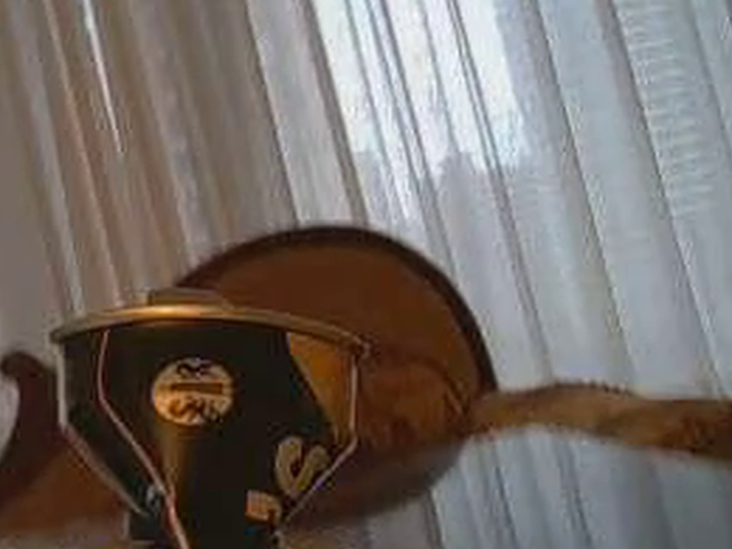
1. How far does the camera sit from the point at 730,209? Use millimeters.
2766 millimeters.
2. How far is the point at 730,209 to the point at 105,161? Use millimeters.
1456 millimeters.
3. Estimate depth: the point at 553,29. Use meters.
2.728 meters.
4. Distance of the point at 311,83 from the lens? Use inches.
103.4 inches.
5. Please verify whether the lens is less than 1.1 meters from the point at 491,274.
No.
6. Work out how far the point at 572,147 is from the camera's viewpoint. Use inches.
106.5 inches.
